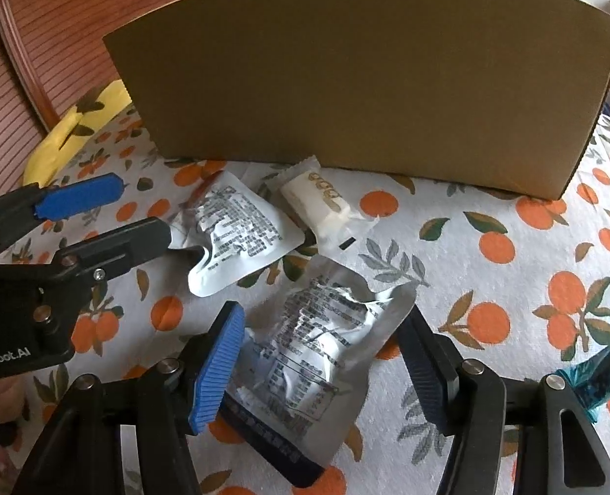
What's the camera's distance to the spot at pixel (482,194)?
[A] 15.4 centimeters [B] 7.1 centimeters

A

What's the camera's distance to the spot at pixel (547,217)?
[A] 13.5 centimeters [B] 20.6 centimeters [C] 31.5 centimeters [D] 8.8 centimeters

A

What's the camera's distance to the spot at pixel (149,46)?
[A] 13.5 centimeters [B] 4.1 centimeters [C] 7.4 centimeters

A

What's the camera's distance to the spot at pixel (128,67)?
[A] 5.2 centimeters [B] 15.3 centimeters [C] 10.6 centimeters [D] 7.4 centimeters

B

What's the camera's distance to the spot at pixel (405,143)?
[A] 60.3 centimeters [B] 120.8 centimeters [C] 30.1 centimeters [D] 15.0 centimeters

D

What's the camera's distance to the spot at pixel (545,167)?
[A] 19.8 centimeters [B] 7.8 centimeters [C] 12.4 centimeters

C

